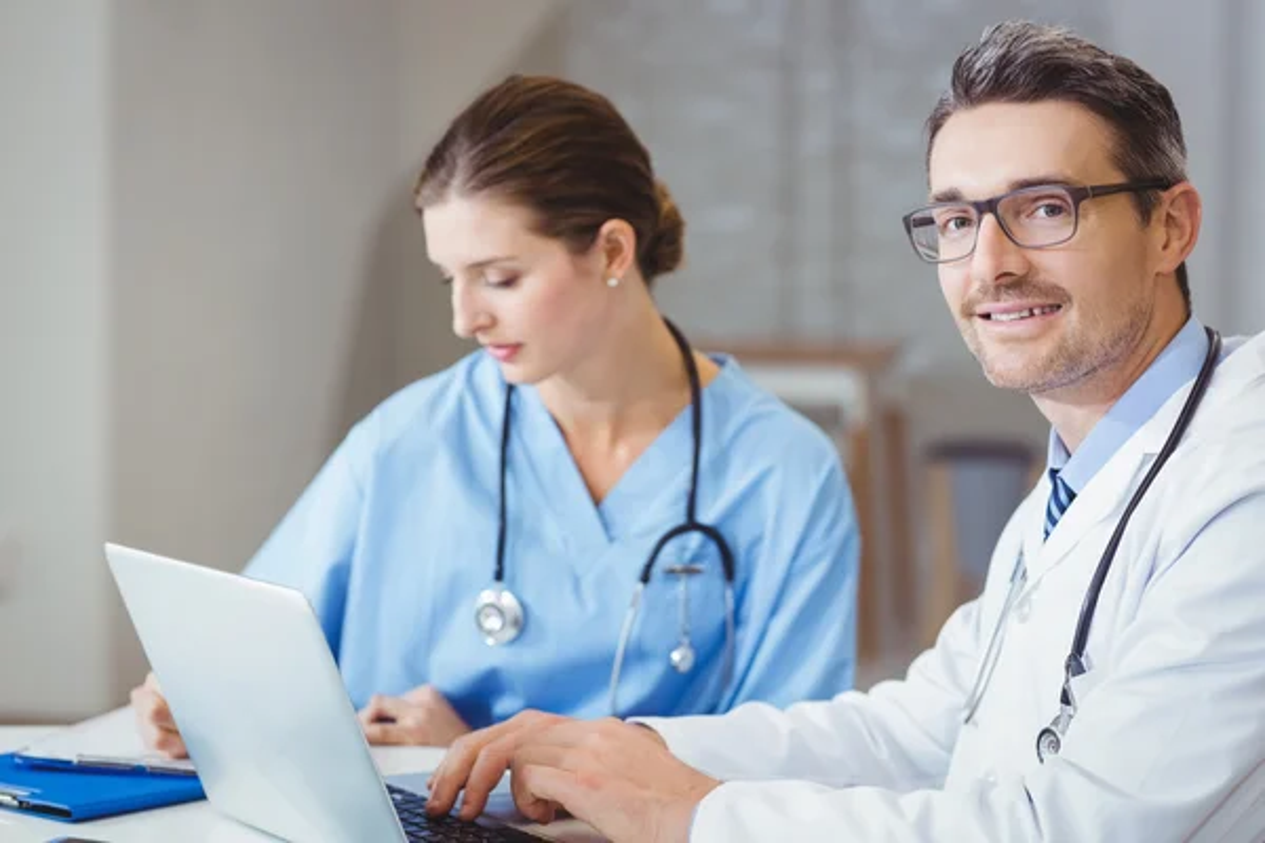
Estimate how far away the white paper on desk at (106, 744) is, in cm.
144.1
